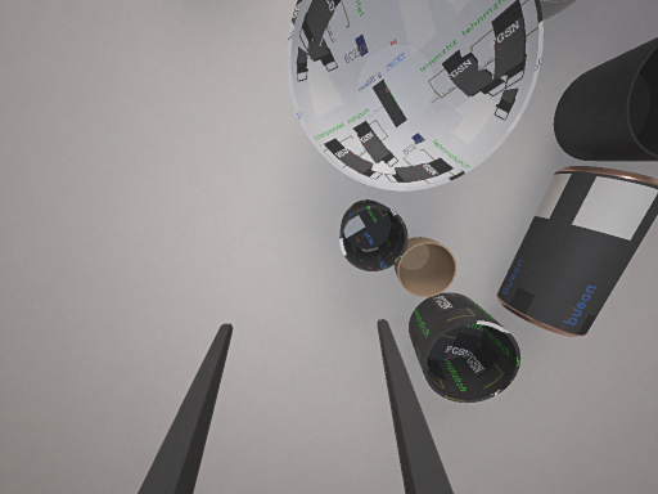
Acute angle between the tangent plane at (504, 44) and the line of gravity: 37 degrees
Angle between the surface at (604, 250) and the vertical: 79 degrees
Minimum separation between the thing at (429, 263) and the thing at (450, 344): 1in
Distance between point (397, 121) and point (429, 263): 5in
